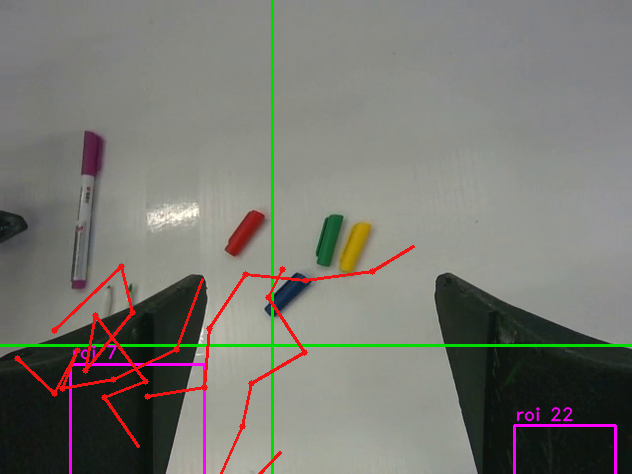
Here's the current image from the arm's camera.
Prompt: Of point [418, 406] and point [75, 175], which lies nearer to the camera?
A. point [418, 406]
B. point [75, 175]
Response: A. point [418, 406]

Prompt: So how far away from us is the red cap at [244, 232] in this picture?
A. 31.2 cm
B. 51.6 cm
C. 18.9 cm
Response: A. 31.2 cm

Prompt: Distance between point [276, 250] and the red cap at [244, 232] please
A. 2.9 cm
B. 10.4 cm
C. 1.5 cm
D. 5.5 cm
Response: A. 2.9 cm

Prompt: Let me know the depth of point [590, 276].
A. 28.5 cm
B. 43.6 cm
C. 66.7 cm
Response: A. 28.5 cm

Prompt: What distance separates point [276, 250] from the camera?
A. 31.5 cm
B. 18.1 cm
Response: A. 31.5 cm

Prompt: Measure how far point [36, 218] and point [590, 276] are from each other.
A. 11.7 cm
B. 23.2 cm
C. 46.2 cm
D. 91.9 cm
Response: C. 46.2 cm

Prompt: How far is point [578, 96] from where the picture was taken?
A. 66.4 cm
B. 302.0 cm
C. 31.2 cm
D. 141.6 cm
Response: C. 31.2 cm

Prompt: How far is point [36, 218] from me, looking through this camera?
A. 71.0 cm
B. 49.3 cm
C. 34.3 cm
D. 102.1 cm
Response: C. 34.3 cm

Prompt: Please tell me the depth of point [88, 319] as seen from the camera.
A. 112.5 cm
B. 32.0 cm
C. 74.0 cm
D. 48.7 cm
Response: B. 32.0 cm

